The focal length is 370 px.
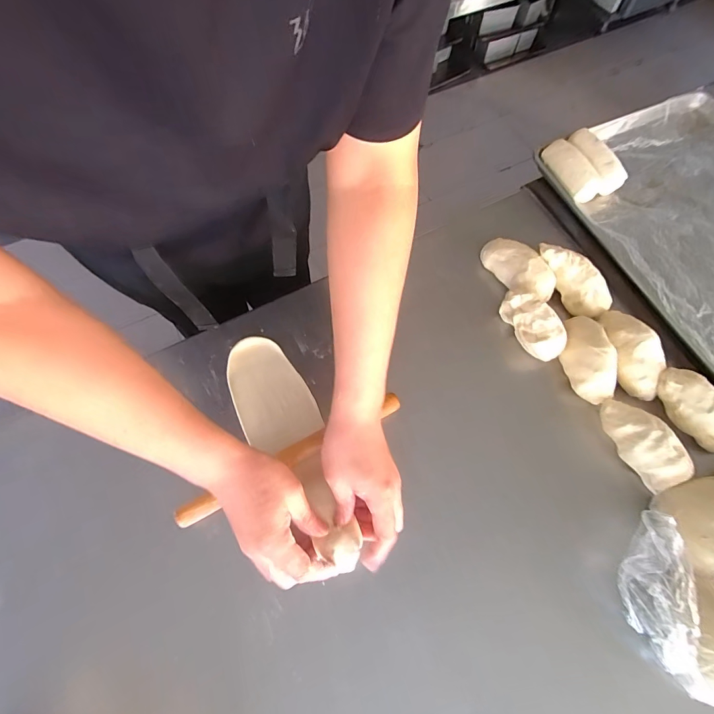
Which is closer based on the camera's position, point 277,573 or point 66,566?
point 277,573

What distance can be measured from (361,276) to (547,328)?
29.1 cm

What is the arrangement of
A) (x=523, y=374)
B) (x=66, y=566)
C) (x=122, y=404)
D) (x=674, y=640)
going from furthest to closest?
(x=523, y=374) → (x=66, y=566) → (x=674, y=640) → (x=122, y=404)

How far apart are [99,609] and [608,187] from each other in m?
0.940

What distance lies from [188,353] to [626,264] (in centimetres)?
68.6

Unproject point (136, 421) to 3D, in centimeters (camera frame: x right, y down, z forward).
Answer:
(-19.7, 5.8, 33.5)

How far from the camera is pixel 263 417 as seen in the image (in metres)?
0.497

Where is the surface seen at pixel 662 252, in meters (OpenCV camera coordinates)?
(0.506, -0.173, 0.619)

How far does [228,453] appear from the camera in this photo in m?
0.367

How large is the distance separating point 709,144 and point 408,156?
0.760 meters

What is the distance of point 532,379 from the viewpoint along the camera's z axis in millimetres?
557

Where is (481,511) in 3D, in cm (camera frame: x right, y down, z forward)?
(17.9, 22.1, 53.7)

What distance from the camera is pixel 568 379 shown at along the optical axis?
53.6 centimetres

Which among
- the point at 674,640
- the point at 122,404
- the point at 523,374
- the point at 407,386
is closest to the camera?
the point at 122,404

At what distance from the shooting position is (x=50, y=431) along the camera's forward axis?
49.2 cm

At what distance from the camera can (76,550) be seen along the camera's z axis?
17.79 inches

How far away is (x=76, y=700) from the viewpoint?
38.9 cm

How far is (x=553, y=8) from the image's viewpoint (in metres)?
2.040

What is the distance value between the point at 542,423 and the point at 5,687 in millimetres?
697

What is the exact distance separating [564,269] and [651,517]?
1.105ft

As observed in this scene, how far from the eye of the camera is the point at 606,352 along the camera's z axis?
19.11 inches

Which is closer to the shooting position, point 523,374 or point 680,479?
point 680,479

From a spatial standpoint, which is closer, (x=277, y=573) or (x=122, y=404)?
(x=122, y=404)
